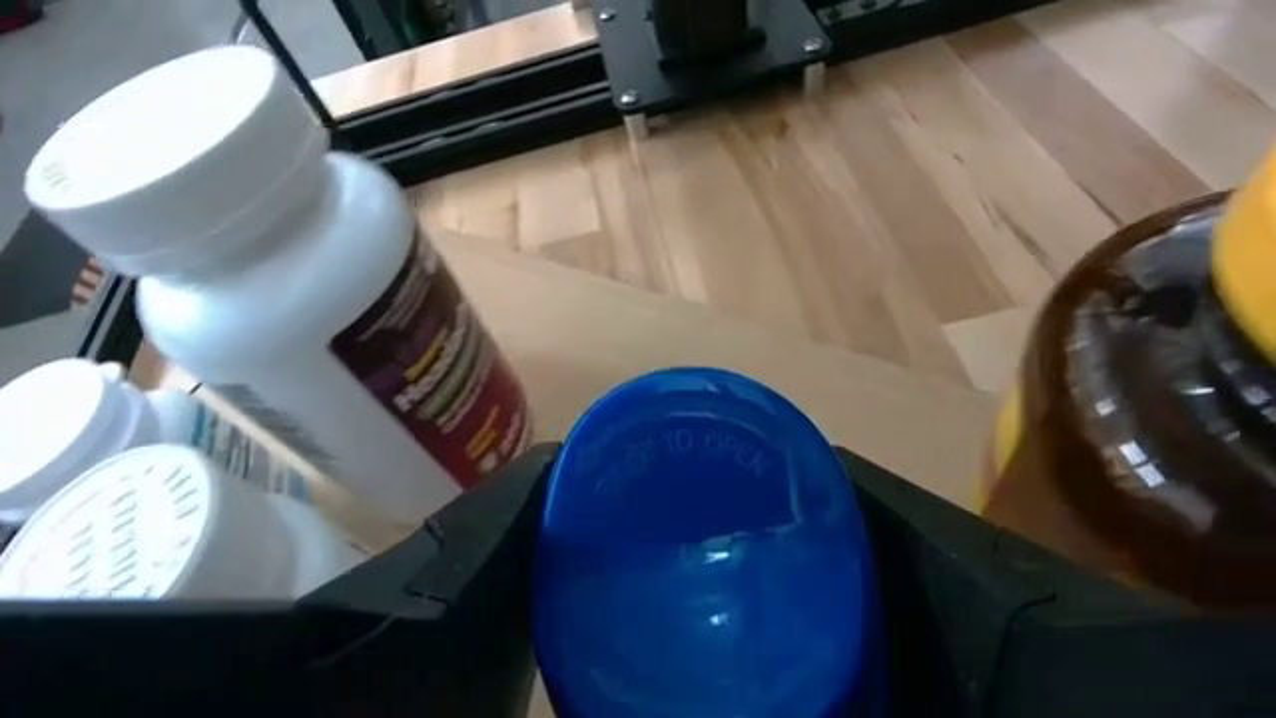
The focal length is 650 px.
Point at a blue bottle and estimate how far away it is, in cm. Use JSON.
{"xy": [702, 539], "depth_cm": 8.1}
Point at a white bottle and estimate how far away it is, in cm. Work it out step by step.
Location: (280, 280)
Opposite edges: (192, 374), (402, 190)
Apparent span = sqrt((402 - 192)**2 + (374 - 190)**2) = 279 px
Physical span ~ 6.3 cm
Distance = focal length * physical span / apparent span = 650 * 6.3 / 279 = 14.7 cm
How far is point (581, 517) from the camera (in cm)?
8.3
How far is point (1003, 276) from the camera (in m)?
0.273
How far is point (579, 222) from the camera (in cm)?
34.9
